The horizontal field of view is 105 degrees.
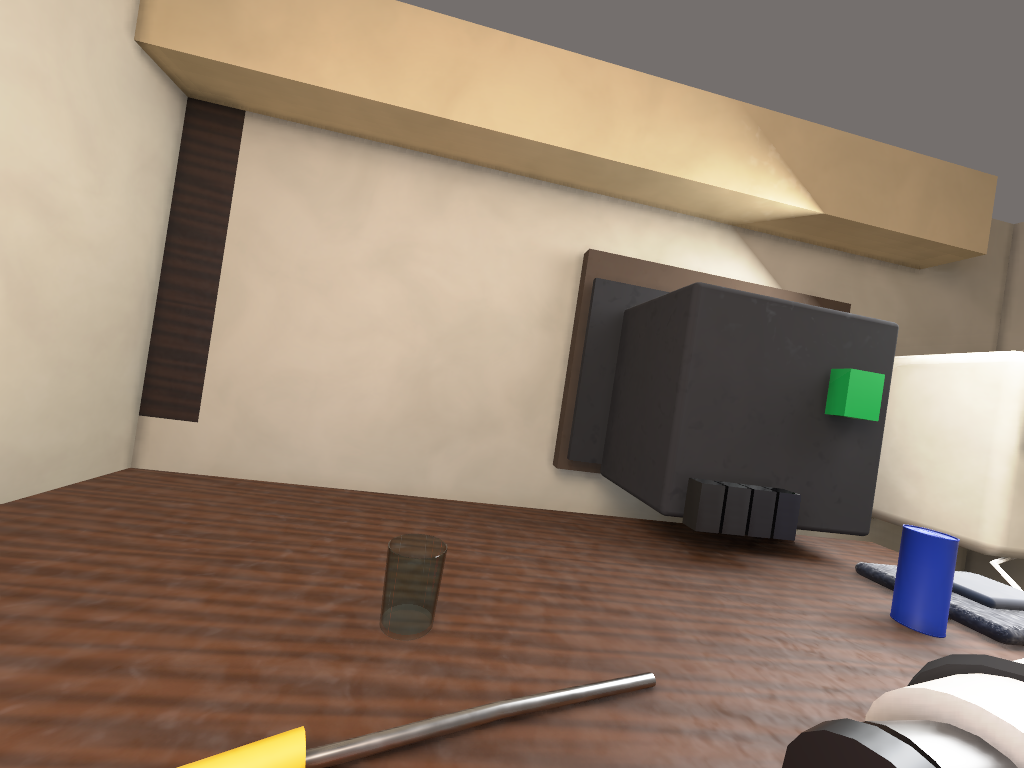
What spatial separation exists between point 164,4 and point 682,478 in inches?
84.90

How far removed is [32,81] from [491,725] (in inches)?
67.20

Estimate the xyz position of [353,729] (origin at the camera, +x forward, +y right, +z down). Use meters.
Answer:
(0.445, -0.180, 0.393)

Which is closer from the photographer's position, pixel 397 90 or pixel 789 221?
pixel 397 90

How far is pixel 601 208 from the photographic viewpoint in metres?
1.713

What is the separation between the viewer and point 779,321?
46.51 inches

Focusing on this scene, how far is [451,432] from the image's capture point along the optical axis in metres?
1.630

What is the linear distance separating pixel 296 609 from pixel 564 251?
5.007 feet

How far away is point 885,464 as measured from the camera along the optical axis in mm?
1687

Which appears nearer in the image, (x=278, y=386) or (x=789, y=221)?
(x=278, y=386)

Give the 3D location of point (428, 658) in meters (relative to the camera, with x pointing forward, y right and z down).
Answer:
(0.573, -0.122, 0.403)

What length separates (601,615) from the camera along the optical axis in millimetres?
755

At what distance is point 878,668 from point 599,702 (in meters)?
0.586

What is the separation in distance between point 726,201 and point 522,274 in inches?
35.16

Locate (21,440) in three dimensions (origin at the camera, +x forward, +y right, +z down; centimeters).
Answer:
(105.9, -133.0, 15.3)

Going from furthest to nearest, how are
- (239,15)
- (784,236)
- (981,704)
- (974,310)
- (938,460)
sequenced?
1. (974,310)
2. (784,236)
3. (938,460)
4. (239,15)
5. (981,704)

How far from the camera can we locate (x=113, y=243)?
4.082 feet

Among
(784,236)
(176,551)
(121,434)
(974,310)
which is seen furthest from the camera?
(974,310)

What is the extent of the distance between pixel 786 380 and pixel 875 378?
24.2 cm

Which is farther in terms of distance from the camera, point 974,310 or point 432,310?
point 974,310

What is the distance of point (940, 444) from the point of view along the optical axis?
4.959 feet

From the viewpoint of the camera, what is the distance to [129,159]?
4.121ft

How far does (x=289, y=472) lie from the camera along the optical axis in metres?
1.535
